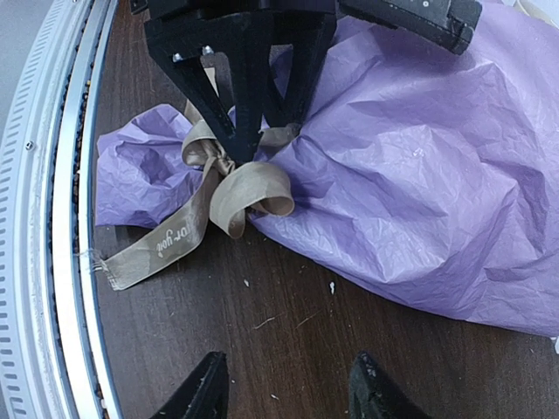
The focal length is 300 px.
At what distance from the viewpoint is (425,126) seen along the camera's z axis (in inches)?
5.27

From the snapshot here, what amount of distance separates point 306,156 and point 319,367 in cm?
15.1

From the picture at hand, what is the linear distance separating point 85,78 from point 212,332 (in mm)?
295

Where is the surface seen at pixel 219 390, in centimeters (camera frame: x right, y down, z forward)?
(-2.0, 5.8, 8.0)

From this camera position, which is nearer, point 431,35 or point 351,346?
point 431,35

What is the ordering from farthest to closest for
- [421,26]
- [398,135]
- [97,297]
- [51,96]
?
[51,96] > [97,297] > [398,135] > [421,26]

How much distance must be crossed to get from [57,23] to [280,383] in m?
0.526

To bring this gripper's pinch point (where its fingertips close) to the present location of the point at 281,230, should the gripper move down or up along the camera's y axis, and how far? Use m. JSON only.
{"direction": "up", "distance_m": 0.041}

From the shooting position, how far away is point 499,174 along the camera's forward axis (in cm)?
12.5

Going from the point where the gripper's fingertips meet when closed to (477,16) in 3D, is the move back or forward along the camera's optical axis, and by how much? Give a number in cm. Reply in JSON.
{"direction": "back", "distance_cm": 2.2}

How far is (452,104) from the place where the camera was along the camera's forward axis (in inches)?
4.80

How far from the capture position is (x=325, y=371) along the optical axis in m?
0.195

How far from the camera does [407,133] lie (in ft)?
0.454

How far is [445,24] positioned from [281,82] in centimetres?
11.3

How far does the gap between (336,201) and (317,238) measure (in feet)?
0.079

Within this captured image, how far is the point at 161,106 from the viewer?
18.9cm

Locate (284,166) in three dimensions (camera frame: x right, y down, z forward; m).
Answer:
(0.000, -0.024, 0.171)

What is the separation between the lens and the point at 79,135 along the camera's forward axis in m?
0.236

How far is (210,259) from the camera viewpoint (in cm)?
21.4

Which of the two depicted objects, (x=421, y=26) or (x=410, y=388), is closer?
(x=421, y=26)

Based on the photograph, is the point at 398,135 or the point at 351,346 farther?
the point at 351,346

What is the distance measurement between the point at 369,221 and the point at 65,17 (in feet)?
1.604

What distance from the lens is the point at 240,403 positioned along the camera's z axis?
0.594 feet

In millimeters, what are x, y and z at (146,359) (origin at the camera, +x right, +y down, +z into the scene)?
(-102, 112, 183)

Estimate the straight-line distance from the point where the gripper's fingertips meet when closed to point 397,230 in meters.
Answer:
0.094

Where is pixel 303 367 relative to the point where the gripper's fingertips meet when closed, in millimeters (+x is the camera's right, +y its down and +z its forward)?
(13, 62, 103)

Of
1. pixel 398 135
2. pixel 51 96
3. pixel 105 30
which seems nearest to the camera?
pixel 398 135
